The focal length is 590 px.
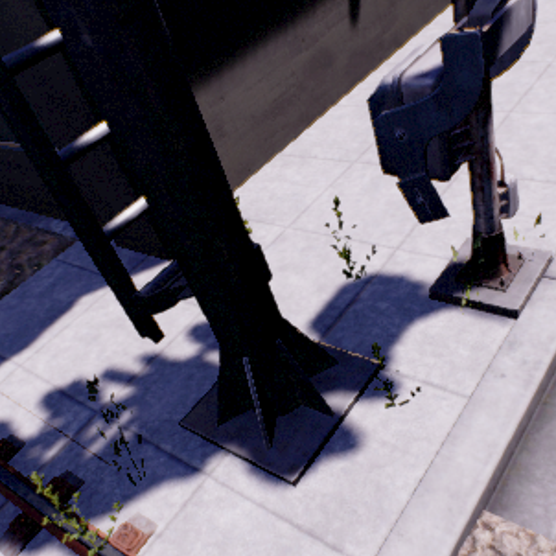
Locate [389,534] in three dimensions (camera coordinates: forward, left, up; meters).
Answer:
(3.13, -0.61, -1.41)

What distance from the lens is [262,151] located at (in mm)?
7038

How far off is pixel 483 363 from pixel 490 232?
925 mm

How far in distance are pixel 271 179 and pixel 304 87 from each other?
1.41 m

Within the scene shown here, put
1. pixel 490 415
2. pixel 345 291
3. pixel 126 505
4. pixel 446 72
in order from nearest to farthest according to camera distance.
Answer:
pixel 446 72 → pixel 490 415 → pixel 126 505 → pixel 345 291

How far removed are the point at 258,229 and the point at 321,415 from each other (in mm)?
2630

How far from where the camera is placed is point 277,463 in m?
3.67

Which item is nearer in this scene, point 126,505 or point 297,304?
point 126,505

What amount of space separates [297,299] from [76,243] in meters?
3.23

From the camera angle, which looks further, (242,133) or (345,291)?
(242,133)

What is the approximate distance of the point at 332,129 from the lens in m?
7.34

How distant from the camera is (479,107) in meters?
3.55

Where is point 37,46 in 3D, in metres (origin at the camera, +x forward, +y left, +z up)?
(2.89, 1.12, 1.07)

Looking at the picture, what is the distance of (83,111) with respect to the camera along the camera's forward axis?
5.20 m

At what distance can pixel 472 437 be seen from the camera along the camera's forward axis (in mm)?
3427

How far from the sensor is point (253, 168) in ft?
22.9

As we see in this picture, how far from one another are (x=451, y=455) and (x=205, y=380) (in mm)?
1981

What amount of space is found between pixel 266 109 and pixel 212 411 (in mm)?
4014

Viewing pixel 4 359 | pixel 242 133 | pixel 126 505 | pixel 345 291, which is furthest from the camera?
pixel 242 133

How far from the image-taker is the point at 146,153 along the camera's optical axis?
111 inches

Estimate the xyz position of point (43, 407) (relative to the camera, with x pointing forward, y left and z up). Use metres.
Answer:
(4.86, 1.91, -1.07)

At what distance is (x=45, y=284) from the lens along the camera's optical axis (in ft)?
21.1

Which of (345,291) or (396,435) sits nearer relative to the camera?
(396,435)
